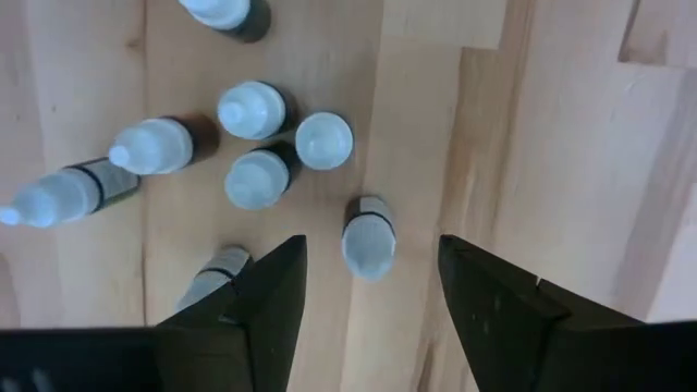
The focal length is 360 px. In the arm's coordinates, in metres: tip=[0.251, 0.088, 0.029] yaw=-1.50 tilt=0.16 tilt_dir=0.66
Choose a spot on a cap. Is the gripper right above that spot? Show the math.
Cap: pixel (322, 136)
Where the gripper would land: (380, 254)
Gap right in the picture ≈ -0.018 m
Gap up in the picture ≈ 0.035 m
Picture right, in the arm's axes = (cos(yaw), sin(yaw)) = (cos(-1.50), sin(-1.50)) = (0.071, -0.997)
Picture up, in the arm's axes = (-sin(yaw), cos(yaw)) = (0.997, 0.071)
Move = gap right × picture right + gap up × picture up = -0.018 × (0.071, -0.997) + 0.035 × (0.997, 0.071) = (0.034, 0.020) m
Target = tip + move = (0.251, 0.088) + (0.034, 0.020) = (0.285, 0.108) m
Distance to move = √(0.034² + 0.020²) = 0.039 m
Lined up (within 0.02 m)? 0.039 ≥ 0.02, so no
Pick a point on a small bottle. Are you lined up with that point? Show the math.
Small bottle: pixel (88, 185)
Where the gripper would land: (380, 254)
Gap right in the picture ≈ -0.100 m
Gap up in the picture ≈ 0.018 m
Picture right, in the arm's axes = (cos(yaw), sin(yaw)) = (cos(-1.50), sin(-1.50)) = (0.071, -0.997)
Picture up, in the arm's axes = (-sin(yaw), cos(yaw)) = (0.997, 0.071)
Move = gap right × picture right + gap up × picture up = -0.100 × (0.071, -0.997) + 0.018 × (0.997, 0.071) = (0.011, 0.101) m
Target = tip + move = (0.251, 0.088) + (0.011, 0.101) = (0.262, 0.189) m
Distance to move = √(0.011² + 0.101²) = 0.102 m
Lined up (within 0.02 m)? 0.102 ≥ 0.02, so no
